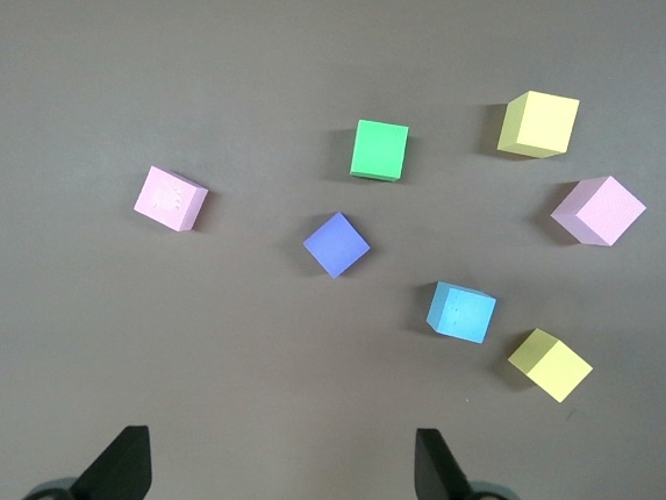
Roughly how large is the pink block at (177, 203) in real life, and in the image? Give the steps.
True size ~ 7.3 cm
Opposite edges: (143, 188), (198, 212)
Size in the image = sqrt((198 - 143)**2 + (212 - 188)**2) = 60 px
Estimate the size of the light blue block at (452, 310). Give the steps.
True size ~ 7.5 cm
Opposite edges: (432, 304), (490, 321)
Size in the image = sqrt((490 - 432)**2 + (321 - 304)**2) = 60 px
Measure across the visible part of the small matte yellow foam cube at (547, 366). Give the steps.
True size ~ 5.8 cm
Opposite edges: (535, 381), (565, 345)
Size in the image = sqrt((565 - 535)**2 + (381 - 345)**2) = 47 px
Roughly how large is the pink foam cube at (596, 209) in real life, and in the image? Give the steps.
True size ~ 7.8 cm
Opposite edges: (574, 189), (622, 232)
Size in the image = sqrt((622 - 574)**2 + (232 - 189)**2) = 64 px
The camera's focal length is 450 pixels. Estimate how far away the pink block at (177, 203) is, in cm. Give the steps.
Depth = focal length * true size / size in the image = 450 * 7.3 / 60 = 54.8 cm
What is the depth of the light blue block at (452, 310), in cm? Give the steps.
Depth = focal length * true size / size in the image = 450 * 7.5 / 60 = 56.2 cm
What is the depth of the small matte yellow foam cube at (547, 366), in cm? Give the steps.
Depth = focal length * true size / size in the image = 450 * 5.8 / 47 = 55.5 cm
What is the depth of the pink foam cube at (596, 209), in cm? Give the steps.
Depth = focal length * true size / size in the image = 450 * 7.8 / 64 = 54.8 cm
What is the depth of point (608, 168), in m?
0.59
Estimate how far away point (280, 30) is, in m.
0.58
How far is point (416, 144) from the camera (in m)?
0.60
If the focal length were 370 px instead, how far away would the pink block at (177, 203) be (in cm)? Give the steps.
Depth = focal length * true size / size in the image = 370 * 7.3 / 60 = 45.0 cm
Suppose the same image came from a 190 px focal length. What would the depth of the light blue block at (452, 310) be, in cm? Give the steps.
Depth = focal length * true size / size in the image = 190 * 7.5 / 60 = 23.8 cm
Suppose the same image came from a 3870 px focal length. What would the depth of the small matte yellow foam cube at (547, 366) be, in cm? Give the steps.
Depth = focal length * true size / size in the image = 3870 * 5.8 / 47 = 477.6 cm
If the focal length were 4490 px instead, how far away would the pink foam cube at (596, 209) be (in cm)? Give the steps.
Depth = focal length * true size / size in the image = 4490 * 7.8 / 64 = 547.2 cm
